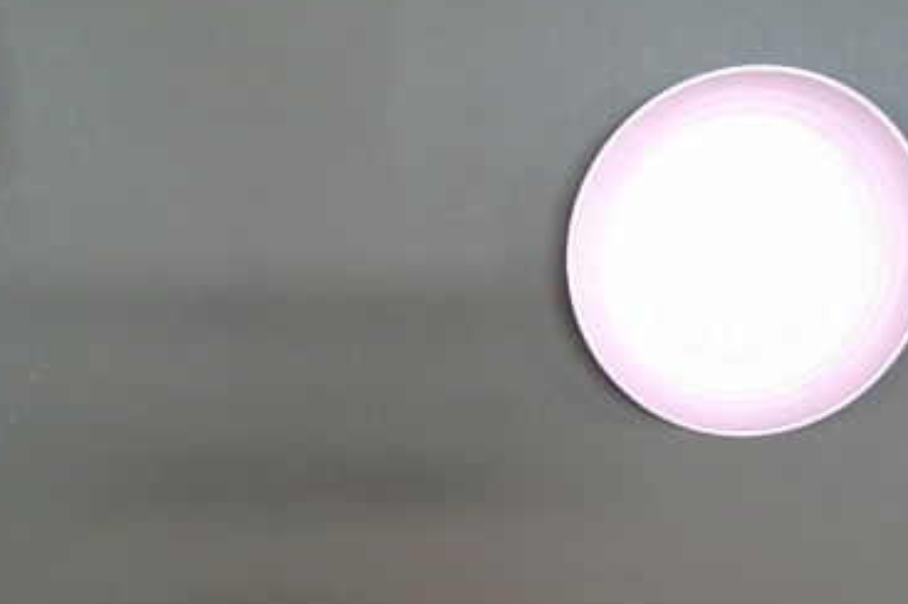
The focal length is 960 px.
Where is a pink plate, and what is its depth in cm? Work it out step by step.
Position in the image: (753, 231)
Opposite edges: (750, 68), (750, 434)
Span in pixels = 434 - 68 = 366 px
True span ≈ 19.7 cm
Depth = focal length · true span / span in pixels = 960 · 19.7 / 366 = 51.7 cm
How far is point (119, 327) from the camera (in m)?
0.564
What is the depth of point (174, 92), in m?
0.528
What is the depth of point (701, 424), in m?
0.545
